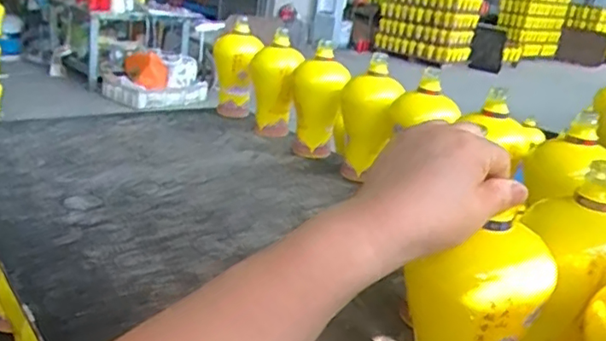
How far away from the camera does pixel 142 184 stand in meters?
0.819

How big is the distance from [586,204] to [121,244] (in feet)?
1.607

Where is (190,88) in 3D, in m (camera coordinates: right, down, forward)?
(-0.530, -0.389, 2.804)

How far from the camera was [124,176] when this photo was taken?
82.6 centimetres

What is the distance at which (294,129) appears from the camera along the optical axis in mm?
1098

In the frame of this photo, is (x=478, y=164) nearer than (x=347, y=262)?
No

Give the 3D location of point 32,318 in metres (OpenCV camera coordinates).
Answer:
(-0.245, 0.134, 0.538)

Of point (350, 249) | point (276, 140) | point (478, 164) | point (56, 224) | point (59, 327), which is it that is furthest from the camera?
point (276, 140)

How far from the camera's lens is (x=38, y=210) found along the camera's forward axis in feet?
2.265

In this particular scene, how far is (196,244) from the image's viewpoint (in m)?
0.716

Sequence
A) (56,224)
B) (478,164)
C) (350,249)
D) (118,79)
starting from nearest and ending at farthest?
(350,249), (478,164), (56,224), (118,79)

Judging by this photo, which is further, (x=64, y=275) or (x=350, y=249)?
(x=64, y=275)

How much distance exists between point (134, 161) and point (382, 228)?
617 millimetres

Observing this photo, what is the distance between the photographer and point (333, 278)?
337 mm

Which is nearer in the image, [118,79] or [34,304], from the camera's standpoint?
[34,304]

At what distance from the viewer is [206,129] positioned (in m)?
1.030

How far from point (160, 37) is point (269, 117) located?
1648mm

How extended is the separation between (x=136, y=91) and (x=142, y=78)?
0.075m

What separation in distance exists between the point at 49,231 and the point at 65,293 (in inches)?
4.49

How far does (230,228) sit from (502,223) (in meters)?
0.417

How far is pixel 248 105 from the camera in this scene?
45.83 inches

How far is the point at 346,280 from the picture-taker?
1.121 feet

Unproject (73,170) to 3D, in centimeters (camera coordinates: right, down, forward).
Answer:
(-31.3, -0.1, 81.2)
